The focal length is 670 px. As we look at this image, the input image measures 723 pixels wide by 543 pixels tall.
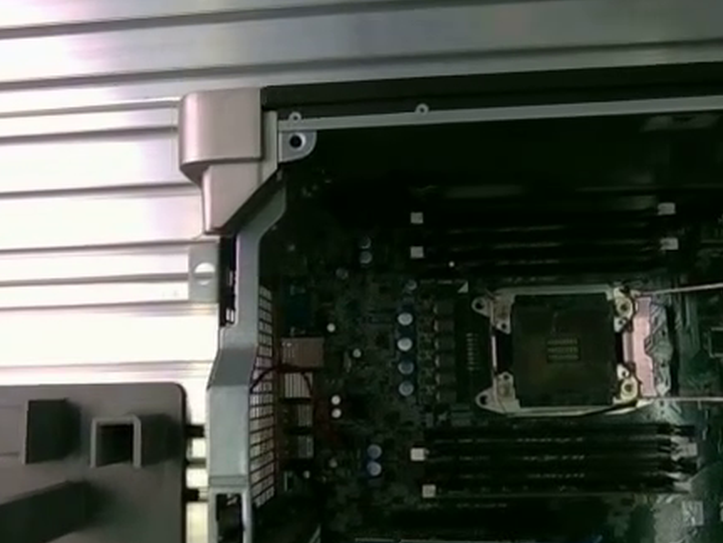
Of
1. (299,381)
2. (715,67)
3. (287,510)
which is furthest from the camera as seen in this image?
(299,381)

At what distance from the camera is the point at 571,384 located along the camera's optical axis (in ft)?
1.229

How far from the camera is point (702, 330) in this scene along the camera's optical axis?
0.375m

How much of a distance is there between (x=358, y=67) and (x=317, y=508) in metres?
0.280

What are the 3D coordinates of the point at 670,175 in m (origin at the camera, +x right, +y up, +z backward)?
(0.165, 0.051, -0.357)

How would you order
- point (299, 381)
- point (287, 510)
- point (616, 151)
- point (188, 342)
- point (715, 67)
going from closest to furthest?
point (715, 67) < point (616, 151) < point (287, 510) < point (299, 381) < point (188, 342)

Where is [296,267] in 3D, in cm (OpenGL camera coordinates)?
(-3.7, 0.2, -38.0)

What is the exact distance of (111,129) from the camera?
453mm

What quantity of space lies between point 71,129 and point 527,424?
35.5cm

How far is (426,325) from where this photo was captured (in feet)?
1.271

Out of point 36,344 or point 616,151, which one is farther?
point 36,344

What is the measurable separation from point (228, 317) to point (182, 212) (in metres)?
0.189

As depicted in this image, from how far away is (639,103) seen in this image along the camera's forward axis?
0.821 feet

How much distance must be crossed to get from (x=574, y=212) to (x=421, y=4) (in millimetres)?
176

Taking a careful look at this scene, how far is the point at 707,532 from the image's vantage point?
35.7 centimetres

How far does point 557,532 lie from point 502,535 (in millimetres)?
31

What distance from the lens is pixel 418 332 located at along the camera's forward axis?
38.7 cm

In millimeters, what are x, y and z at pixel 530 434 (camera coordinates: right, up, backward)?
(96, -93, -372)

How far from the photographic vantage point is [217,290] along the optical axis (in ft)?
0.877

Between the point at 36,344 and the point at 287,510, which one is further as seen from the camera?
the point at 36,344

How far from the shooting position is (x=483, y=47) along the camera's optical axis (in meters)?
0.440

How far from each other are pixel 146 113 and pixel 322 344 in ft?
0.672

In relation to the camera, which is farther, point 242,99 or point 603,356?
point 603,356
